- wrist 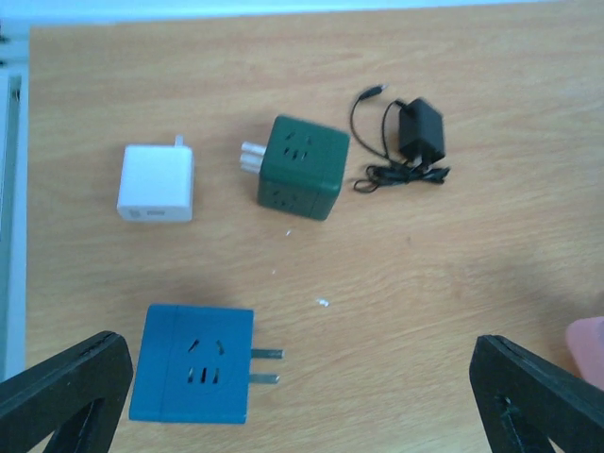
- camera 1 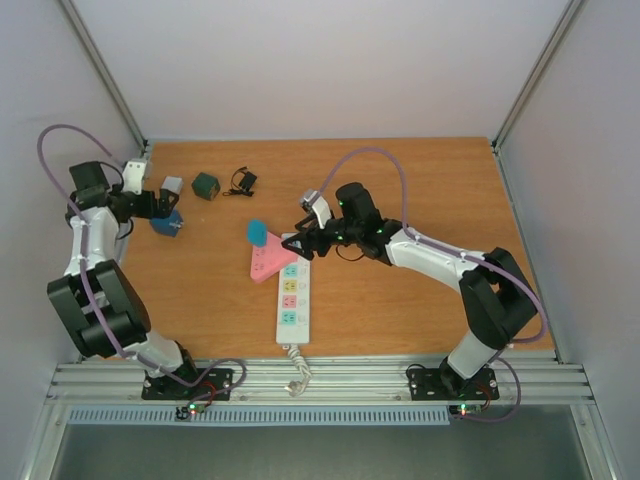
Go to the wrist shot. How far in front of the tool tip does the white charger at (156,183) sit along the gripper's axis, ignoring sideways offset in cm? approx. 17.9 cm
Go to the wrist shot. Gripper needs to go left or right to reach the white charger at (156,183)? left
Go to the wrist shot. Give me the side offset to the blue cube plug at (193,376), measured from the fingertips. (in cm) 5.6 cm left
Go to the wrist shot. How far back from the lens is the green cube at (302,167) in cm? approx. 25.3 cm
